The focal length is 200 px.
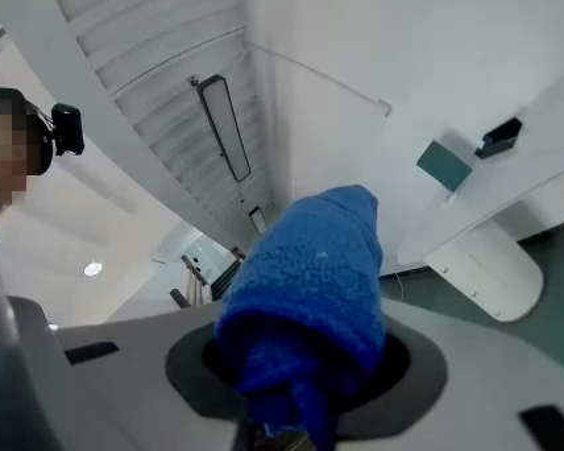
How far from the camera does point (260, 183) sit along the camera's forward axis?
321.1 centimetres

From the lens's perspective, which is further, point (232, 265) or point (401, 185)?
point (232, 265)

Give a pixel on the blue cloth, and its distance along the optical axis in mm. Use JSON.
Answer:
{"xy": [311, 305], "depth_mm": 61}

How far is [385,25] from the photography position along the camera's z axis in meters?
0.55

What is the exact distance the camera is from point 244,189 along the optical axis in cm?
299.1

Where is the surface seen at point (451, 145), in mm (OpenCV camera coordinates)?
(898, -406, 773)

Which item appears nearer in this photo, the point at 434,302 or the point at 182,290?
the point at 434,302

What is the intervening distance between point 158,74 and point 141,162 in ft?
2.11

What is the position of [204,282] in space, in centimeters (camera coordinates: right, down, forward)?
(-217.0, 162.8, 549.0)

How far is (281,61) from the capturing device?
3.865 feet

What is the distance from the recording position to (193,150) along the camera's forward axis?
1.79 metres

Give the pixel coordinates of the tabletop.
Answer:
(544, 158)

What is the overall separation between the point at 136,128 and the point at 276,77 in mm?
1164

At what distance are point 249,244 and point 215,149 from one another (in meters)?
3.21

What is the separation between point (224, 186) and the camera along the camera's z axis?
101.49 inches

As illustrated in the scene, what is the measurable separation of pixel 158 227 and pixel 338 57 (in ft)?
17.26

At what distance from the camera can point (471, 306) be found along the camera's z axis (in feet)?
3.49

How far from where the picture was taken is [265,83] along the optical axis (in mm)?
1512

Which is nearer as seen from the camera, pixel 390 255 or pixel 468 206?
pixel 468 206
